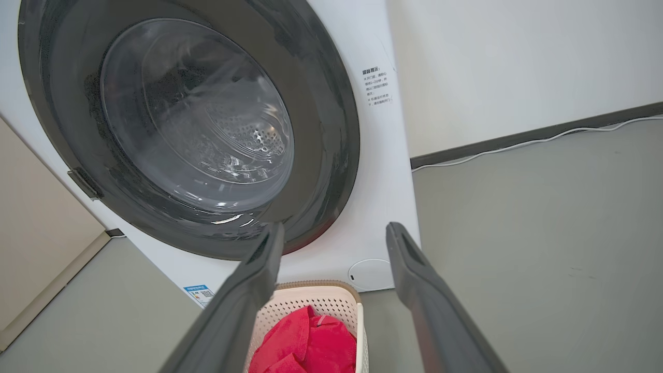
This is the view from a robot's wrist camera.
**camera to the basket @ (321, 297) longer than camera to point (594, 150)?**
no

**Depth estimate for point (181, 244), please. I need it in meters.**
0.536

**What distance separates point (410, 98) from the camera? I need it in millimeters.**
880

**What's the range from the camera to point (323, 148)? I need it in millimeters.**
386

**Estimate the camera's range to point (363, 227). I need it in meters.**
0.515

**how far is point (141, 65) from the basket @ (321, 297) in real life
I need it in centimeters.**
53.5

